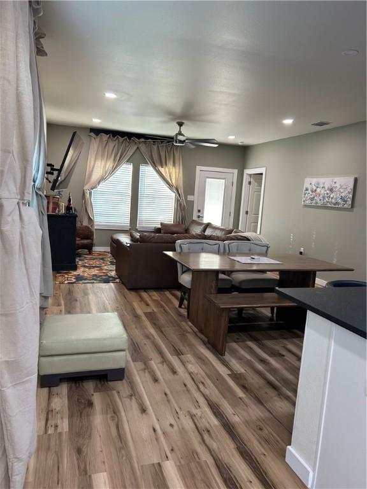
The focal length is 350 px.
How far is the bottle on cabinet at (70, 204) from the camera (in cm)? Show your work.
Endpoints: (69, 193), (72, 213)
Real size ≈ 36.6 cm
Apparent size = √((72 - 69)² + (213 - 193)²) = 20 px
Distance = focal length · real size / apparent size = 350 · 36.6 / 20 = 640.5 cm
